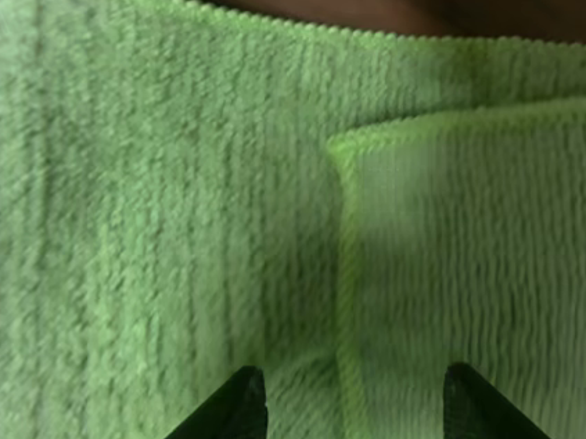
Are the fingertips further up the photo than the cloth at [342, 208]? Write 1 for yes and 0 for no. 0
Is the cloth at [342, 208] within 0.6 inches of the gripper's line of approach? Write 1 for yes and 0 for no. 0
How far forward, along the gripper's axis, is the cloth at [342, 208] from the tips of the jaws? approximately 2.9 centimetres
